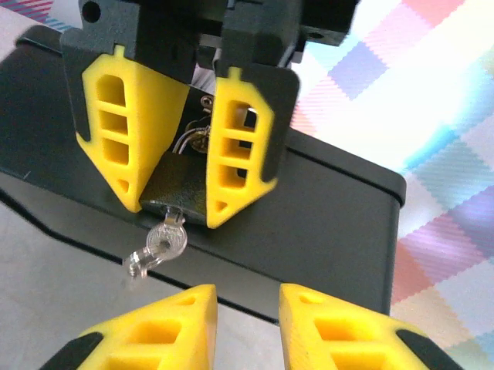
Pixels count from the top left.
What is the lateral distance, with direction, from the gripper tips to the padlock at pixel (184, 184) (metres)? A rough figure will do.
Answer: 0.03 metres left
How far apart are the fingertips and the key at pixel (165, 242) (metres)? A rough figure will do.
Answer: 0.05 metres
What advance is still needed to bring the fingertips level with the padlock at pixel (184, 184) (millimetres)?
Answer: 48 millimetres
